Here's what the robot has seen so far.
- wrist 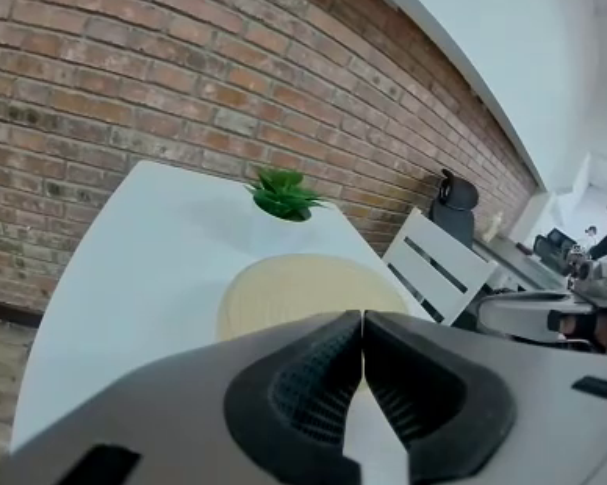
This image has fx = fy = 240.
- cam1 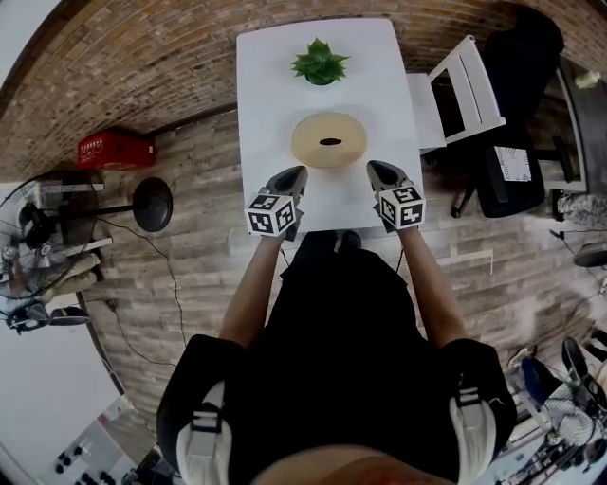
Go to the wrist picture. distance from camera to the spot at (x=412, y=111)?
The spot at (x=412, y=111) sits about 0.749 metres away.
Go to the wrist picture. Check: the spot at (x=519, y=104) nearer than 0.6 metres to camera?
No
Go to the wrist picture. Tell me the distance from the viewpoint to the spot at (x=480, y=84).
Its depth is about 0.627 metres.
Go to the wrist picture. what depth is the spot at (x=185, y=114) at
It's roughly 0.545 metres from the lens.
